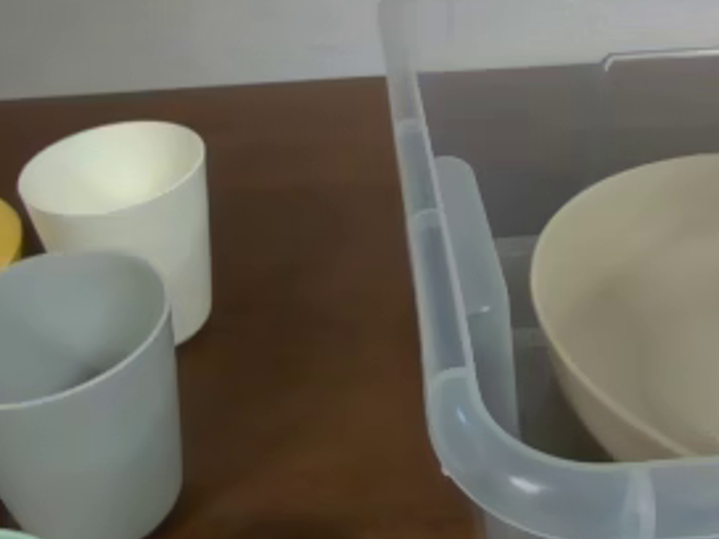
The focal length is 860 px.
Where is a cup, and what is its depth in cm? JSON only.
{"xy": [114, 183], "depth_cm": 37.8}
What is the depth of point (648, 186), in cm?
36.4
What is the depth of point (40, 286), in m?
0.294
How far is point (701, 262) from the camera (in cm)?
35.4
